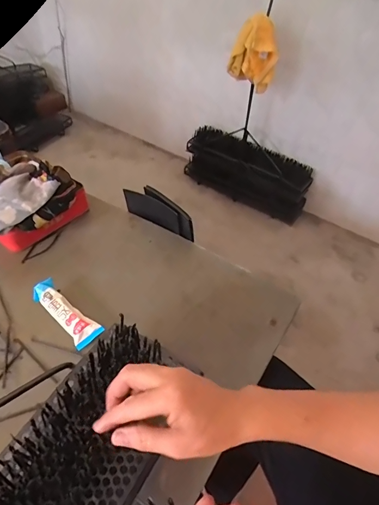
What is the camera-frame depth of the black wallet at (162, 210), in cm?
73.9
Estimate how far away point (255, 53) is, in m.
1.089
